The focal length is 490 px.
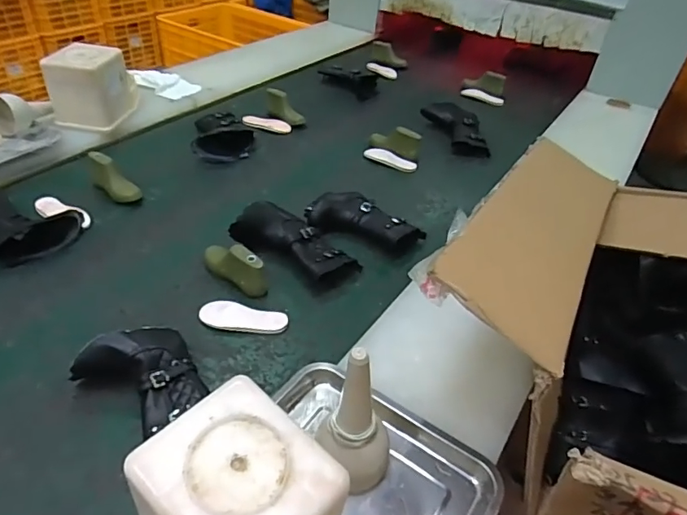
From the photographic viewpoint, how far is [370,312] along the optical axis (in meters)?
0.834

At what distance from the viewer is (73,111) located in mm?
1181

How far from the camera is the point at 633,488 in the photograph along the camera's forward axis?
15.03 inches

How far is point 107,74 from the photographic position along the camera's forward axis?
116.6cm

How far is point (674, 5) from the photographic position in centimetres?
141.3

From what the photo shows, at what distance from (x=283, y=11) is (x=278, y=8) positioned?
2.8cm

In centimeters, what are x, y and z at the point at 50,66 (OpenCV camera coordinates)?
(-67.9, -44.2, 112.7)

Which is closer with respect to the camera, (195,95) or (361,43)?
(195,95)

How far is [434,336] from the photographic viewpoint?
0.743 metres

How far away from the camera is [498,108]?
1614mm

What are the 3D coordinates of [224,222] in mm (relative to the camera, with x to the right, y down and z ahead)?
(-247, -72, 1010)

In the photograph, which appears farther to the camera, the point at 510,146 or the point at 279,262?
the point at 510,146

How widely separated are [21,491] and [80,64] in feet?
3.008

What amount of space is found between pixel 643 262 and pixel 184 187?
0.920m

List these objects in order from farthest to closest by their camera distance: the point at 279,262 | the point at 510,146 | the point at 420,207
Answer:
1. the point at 510,146
2. the point at 420,207
3. the point at 279,262

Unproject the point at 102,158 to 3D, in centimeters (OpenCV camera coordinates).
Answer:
(-52.2, -21.4, 105.3)

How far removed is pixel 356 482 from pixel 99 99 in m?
1.063

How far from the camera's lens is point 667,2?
1426 mm

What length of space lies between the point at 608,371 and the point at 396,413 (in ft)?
1.328

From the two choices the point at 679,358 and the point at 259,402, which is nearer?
the point at 259,402

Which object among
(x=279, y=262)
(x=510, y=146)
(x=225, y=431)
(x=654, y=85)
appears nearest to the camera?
(x=225, y=431)

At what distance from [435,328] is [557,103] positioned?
1225 mm

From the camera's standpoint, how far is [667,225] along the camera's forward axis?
0.930 m
